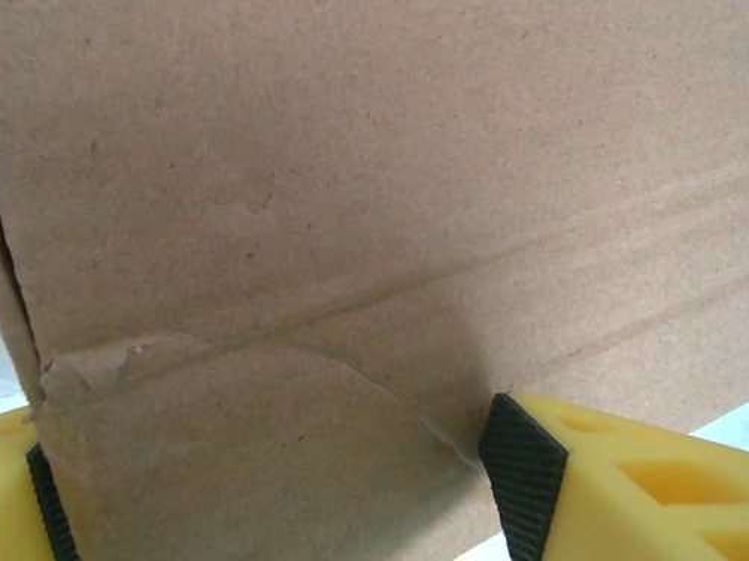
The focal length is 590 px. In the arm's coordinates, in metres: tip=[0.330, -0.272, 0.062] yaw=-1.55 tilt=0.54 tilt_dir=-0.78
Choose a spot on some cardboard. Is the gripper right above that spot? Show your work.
Cardboard: pixel (369, 139)
Where the gripper would land: (295, 426)
Gap right in the picture ≈ 0.003 m
Gap up in the picture ≈ 0.044 m
Picture right, in the arm's axes = (cos(yaw), sin(yaw)) = (cos(-1.55), sin(-1.55)) = (0.021, -1.000)
Picture up, in the arm's axes = (-sin(yaw), cos(yaw)) = (1.000, 0.021)
Move = gap right * picture right + gap up * picture up = 0.003 * (0.021, -1.000) + 0.044 * (1.000, 0.021) = (0.044, -0.002) m
Target = tip + move = (0.330, -0.272) + (0.044, -0.002) = (0.374, -0.274) m
Distance to move = sqrt(0.044^2 + (-0.002)^2) = 0.044 m
Lined up (within 0.02 m)? 0.044 >= 0.02, so no
